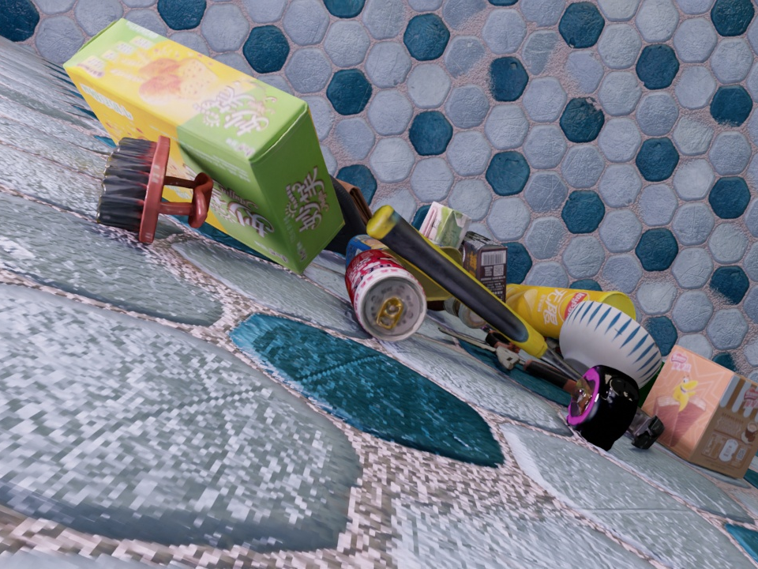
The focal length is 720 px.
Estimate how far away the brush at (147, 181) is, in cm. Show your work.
Edges: (102, 189), (212, 189)
Physical size across the view ≈ 7.6 cm
Size in the image = 212 - 102 = 110 px
Depth = focal length · physical size / size in the image = 720 · 7.6 / 110 = 49.7 cm
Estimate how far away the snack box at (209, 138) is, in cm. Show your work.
Edges: (104, 28), (337, 233)
Physical size across the view ≈ 26.5 cm
Size in the image = √((337 - 104)² + (233 - 28)²) = 310 px
Depth = focal length · physical size / size in the image = 720 · 26.5 / 310 = 61.5 cm
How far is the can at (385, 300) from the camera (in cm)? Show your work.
Edges: (383, 252), (383, 340)
Physical size across the view ≈ 7.1 cm
Size in the image = 340 - 252 = 88 px
Depth = focal length · physical size / size in the image = 720 · 7.1 / 88 = 58.1 cm
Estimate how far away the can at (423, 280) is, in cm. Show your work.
Edges: (349, 242), (460, 262)
Physical size across the view ≈ 11.8 cm
Size in the image = √((460 - 349)² + (262 - 242)²) = 113 px
Depth = focal length · physical size / size in the image = 720 · 11.8 / 113 = 75.2 cm
